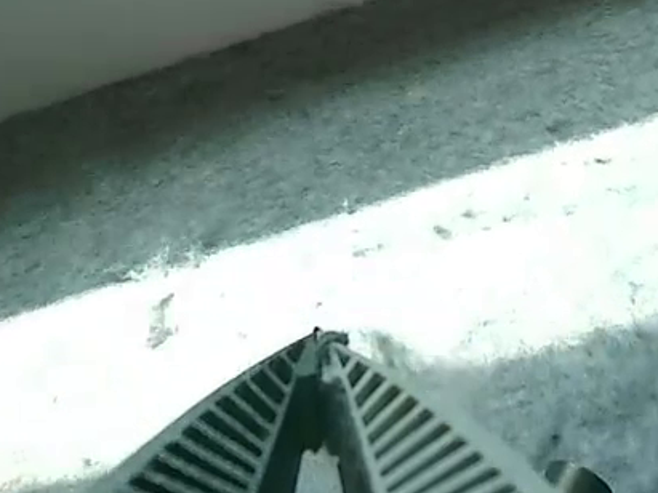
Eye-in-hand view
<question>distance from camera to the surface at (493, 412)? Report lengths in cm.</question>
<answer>23 cm from the camera.</answer>
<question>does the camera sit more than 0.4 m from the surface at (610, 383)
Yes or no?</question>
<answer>No</answer>
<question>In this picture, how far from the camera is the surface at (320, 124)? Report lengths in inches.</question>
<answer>Close to 14 in.</answer>
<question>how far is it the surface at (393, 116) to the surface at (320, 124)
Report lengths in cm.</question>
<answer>4 cm or so.</answer>
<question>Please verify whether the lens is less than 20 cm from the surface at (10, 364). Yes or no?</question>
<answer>No</answer>
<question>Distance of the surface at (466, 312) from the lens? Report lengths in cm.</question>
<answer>25 cm from the camera.</answer>
